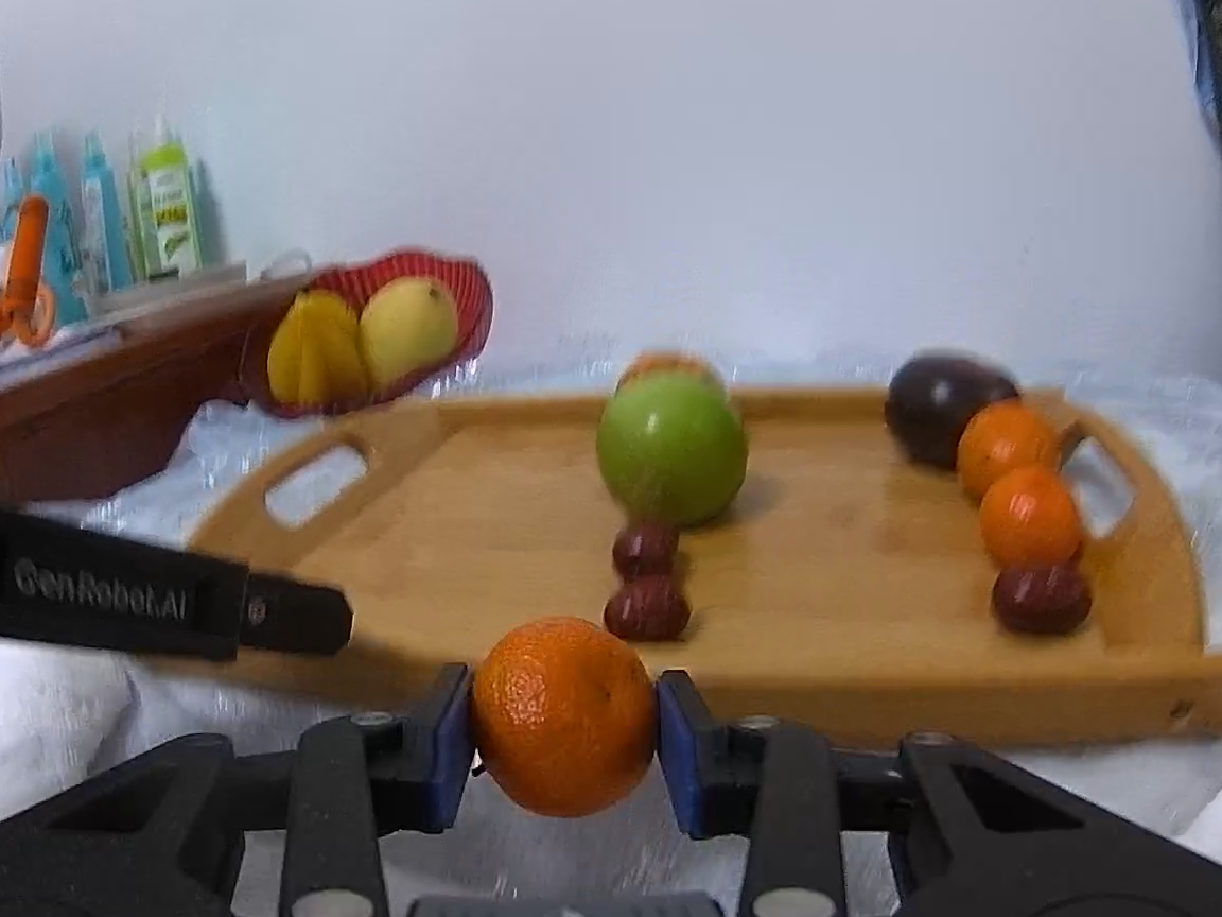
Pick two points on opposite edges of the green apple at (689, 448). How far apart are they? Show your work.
Actual size ≈ 5.6 cm
Endpoints: (597, 448), (747, 448)
Apparent size = 747 − 597 = 150 px
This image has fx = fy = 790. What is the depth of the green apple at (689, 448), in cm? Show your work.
Distance from the camera = focal length × actual size / apparent size = 790 × 5.6 / 150 = 29.5 cm
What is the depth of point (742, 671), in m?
0.186
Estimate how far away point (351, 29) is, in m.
0.741
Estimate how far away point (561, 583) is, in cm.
27.8
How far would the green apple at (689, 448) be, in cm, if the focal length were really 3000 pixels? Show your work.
Distance from the camera = focal length × actual size / apparent size = 3000 × 5.6 / 150 = 112.0 cm
